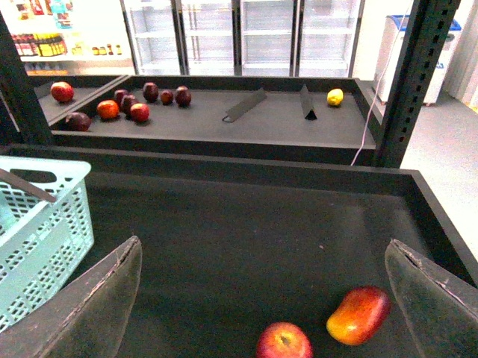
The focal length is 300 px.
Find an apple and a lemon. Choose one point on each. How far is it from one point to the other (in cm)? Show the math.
Apple: at (284, 342), depth ≈ 40.5 cm
Lemon: at (335, 96), depth ≈ 129.6 cm
Gap in the image plane ≈ 69.7 cm
Depth gap = 129.6 − 40.5 = 89.1 cm
Straight-line distance = √(gap in the image plane² + depth gap²) = √(69.7² + 89.1²) = 113.1 cm
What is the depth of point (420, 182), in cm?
72.3
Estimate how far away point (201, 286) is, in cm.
56.0
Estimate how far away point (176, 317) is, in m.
0.509
